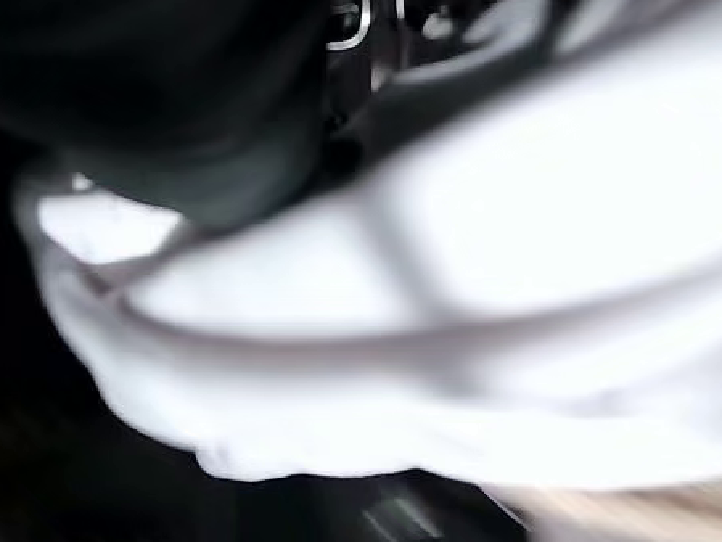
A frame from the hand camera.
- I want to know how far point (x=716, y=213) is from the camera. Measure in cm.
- 8 centimeters.
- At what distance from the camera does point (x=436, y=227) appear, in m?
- 0.08 meters.
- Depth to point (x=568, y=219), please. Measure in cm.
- 9 centimeters.
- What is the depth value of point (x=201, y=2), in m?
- 0.06 meters.
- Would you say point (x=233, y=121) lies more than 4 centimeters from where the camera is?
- Yes.
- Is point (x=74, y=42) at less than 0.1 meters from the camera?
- Yes.
